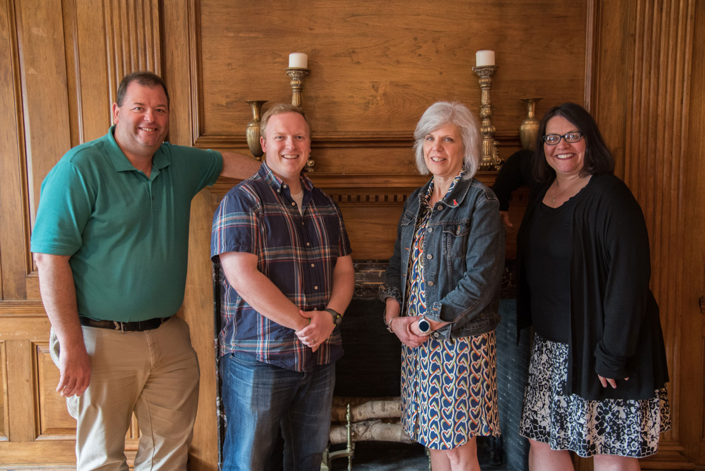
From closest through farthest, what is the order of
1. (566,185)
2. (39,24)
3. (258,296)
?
(258,296) < (566,185) < (39,24)

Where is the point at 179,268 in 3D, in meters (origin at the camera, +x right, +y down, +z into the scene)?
(-0.63, 0.12, 1.74)

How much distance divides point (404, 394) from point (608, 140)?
1476mm

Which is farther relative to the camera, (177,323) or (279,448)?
(279,448)

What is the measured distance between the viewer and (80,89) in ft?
7.09

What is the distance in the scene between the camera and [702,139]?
7.22 feet

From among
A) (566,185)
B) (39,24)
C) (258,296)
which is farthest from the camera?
(39,24)

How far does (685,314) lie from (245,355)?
2017mm

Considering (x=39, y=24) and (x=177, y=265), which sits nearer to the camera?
(x=177, y=265)

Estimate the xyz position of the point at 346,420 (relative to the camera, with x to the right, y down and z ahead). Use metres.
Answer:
(-0.03, 0.96, 2.49)

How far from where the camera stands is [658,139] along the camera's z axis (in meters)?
2.16

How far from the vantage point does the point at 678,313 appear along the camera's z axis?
7.27 ft

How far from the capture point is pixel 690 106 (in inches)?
85.9

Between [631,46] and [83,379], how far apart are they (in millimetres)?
2575

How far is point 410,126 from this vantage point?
2248mm

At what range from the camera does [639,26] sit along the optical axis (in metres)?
2.14

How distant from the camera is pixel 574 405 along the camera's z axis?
1.70 m

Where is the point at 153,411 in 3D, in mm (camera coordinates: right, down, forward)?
(-739, 652, 1788)

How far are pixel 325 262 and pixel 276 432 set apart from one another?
24.0 inches

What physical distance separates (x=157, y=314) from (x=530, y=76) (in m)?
1.91

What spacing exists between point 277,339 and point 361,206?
0.92m

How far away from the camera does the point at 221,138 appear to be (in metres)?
2.21
